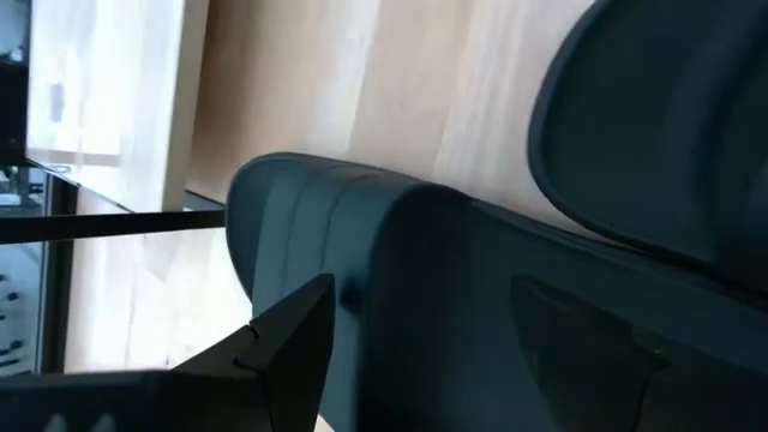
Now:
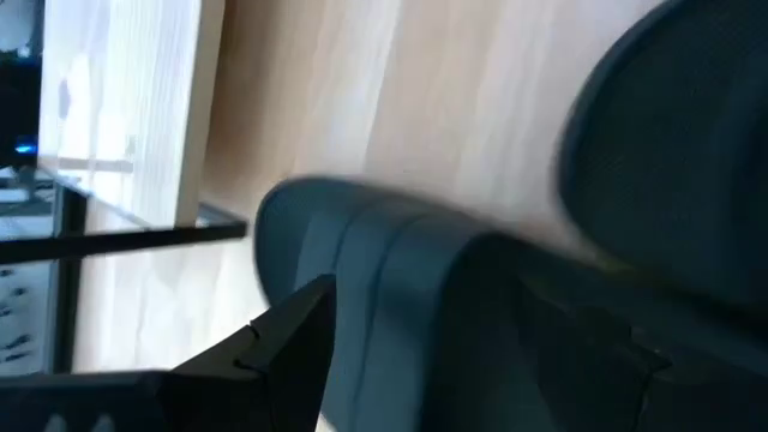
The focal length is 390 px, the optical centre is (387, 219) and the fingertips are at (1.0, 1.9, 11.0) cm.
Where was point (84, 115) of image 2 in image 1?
[73, 112]
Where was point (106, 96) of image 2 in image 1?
[93, 94]
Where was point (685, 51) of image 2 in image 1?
[651, 16]
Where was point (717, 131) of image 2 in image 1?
[682, 92]
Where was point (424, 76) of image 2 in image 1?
[404, 63]
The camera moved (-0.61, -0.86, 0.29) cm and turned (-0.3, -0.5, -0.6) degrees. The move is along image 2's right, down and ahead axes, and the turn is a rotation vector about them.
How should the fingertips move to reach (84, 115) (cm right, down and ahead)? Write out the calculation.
In image 1: (73, 112)
Lens distortion: small
With the camera's turn undone = (73, 112) rotated by (0.3, 0.5, 0.6) degrees = (79, 107)
Disparity in y = 107 - 115 = -8 px, too small to triangulate
Depth ~ 25.0 cm
Right of the camera ~ -19.7 cm
Down from the camera ~ -6.8 cm
From the fingertips = (right, down, depth) - fingertips = (-19.7, -6.8, 25.0) - (1.0, 1.9, 11.0) = (-20.7, -8.7, 14.0) cm
Between the fingers? no
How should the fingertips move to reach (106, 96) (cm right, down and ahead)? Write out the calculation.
In image 1: (93, 94)
Lens distortion: small
With the camera's turn undone = (93, 94) rotated by (0.3, 0.5, 0.6) degrees = (99, 90)
Disparity in x = 99 - 106 = -7 px, too small to triangulate
Depth ~ 23.2 cm
Right of the camera ~ -17.0 cm
Down from the camera ~ -7.4 cm
From the fingertips = (right, down, depth) - fingertips = (-17.0, -7.4, 23.2) - (1.0, 1.9, 11.0) = (-18.0, -9.3, 12.2) cm
Between the fingers? no
